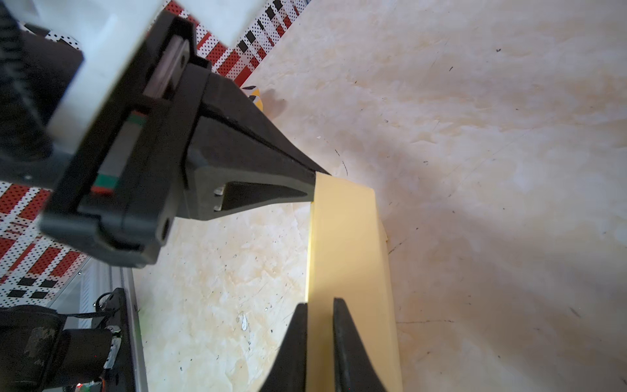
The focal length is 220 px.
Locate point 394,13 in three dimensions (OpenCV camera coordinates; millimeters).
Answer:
(129, -281, 371)

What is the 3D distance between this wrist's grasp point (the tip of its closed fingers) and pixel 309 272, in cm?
1.8

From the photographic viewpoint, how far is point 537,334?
148 millimetres

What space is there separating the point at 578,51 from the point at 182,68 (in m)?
0.34

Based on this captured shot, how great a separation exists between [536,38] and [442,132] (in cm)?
13.7

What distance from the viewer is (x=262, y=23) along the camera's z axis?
1.860 feet

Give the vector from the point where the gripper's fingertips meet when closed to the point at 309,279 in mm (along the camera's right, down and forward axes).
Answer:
(-3, -12, 7)

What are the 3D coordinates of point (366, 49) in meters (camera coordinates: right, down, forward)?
(0.080, -0.220, 0.366)

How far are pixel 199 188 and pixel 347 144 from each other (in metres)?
0.23

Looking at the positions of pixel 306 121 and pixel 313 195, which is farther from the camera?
pixel 306 121

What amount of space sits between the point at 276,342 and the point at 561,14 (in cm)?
44.5

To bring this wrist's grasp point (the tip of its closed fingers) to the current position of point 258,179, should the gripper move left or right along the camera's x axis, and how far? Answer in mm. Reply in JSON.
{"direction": "left", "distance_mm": 27}

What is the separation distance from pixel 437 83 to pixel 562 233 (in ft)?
0.63

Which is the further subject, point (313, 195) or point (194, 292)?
point (194, 292)

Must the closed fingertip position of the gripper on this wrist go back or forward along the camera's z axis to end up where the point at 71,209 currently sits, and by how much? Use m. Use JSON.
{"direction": "back", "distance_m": 0.031}

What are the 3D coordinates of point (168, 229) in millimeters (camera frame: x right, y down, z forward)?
(-56, 14, 82)

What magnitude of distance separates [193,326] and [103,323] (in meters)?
0.20

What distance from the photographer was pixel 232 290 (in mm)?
285

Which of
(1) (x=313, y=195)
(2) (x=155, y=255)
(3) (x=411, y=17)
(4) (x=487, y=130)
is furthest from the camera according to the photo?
(3) (x=411, y=17)

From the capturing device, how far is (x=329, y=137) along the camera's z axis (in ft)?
1.04

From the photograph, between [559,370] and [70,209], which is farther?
[559,370]

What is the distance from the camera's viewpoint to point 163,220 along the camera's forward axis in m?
0.07

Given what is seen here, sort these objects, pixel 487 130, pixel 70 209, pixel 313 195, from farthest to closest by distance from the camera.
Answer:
pixel 487 130, pixel 313 195, pixel 70 209

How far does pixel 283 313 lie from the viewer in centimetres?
23.9

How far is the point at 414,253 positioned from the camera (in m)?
0.20

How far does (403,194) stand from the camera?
232 millimetres

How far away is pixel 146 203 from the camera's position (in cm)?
7.0
